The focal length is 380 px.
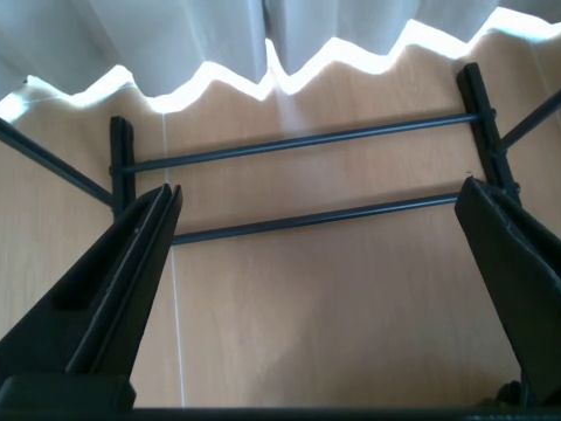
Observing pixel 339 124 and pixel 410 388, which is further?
pixel 339 124

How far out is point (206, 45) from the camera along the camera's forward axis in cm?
77.0

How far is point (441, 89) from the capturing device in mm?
822

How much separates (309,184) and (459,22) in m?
0.45

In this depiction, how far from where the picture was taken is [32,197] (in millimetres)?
816

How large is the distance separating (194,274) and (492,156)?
630 millimetres

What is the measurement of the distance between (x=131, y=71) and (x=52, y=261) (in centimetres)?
40.5

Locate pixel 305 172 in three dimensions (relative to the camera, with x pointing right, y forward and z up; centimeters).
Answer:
(5.3, 78.8, 7.9)

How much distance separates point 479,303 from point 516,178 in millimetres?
267

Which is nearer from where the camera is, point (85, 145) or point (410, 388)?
point (410, 388)

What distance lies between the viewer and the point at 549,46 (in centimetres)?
84.0

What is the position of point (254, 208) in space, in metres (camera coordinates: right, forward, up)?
(-0.051, 0.771, 0.004)

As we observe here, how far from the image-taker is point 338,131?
0.81 metres

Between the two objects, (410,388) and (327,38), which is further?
(327,38)

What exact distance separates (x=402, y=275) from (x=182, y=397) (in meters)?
0.46

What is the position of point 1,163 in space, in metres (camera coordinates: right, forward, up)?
(-0.606, 0.845, 0.103)

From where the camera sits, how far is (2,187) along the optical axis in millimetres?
826

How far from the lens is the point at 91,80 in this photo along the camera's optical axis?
0.82 m

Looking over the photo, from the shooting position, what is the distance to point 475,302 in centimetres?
69.7

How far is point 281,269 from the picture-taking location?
0.74m

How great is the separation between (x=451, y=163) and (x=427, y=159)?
50 mm
